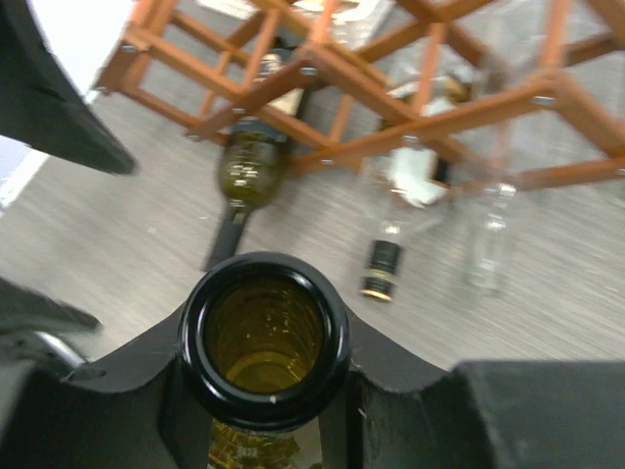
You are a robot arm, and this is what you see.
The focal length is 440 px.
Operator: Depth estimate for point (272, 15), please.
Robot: 42.3 cm
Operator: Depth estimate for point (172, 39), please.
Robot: 64.5 cm
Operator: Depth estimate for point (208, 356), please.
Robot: 8.8 cm
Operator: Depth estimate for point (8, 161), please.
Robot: 63.0 cm
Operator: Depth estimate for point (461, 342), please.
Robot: 45.9 cm
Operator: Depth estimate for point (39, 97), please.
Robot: 20.3 cm
